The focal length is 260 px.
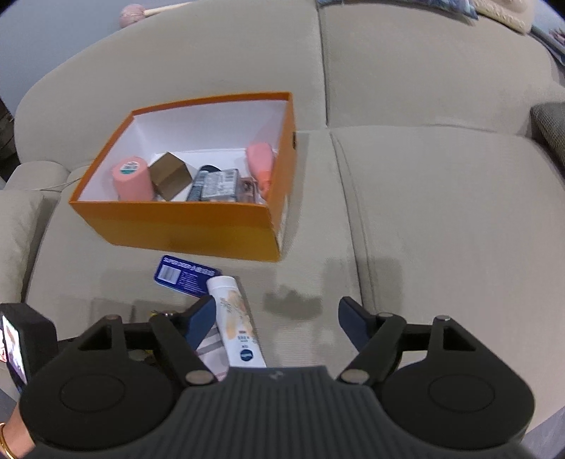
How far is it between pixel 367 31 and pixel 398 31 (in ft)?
0.217

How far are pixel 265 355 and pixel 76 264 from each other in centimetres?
37.4

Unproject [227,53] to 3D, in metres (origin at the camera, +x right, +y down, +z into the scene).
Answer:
(-0.102, -0.353, 0.408)

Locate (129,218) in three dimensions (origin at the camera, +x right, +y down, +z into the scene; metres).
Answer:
(-0.185, -0.025, 0.284)

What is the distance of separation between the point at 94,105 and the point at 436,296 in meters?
0.765

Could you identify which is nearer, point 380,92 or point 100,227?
point 100,227

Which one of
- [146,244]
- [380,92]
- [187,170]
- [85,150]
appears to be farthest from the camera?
[85,150]

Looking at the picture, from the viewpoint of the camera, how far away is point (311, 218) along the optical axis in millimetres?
369

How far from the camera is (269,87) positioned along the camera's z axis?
1.483 ft

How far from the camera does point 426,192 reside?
373mm

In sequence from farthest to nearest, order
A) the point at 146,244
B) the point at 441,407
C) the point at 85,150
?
1. the point at 85,150
2. the point at 146,244
3. the point at 441,407

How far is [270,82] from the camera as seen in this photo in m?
0.446

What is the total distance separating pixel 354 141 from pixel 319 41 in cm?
21.2

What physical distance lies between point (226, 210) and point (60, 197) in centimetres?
56.7

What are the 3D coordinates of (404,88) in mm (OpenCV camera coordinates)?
(253, -307, 432)

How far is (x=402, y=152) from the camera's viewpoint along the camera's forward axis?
42.7 centimetres

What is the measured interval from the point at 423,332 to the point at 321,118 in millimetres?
502

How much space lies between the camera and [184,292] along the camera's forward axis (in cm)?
31.5

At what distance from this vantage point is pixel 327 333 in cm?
28.8

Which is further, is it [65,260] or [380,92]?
[380,92]

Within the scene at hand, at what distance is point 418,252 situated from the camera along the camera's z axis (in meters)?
0.323

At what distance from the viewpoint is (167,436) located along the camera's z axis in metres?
0.035

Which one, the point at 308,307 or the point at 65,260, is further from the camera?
the point at 65,260
